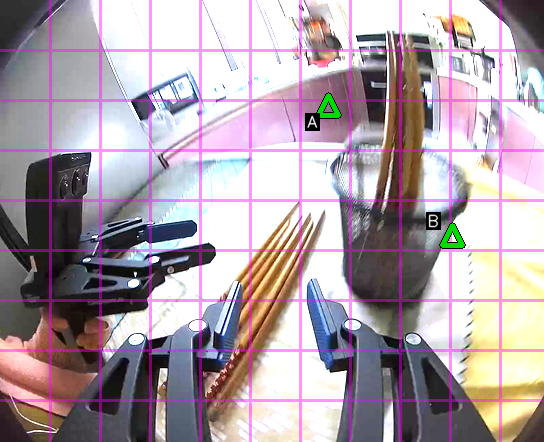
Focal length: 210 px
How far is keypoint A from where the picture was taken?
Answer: About 138.2 centimeters.
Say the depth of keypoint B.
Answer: About 15.6 centimeters.
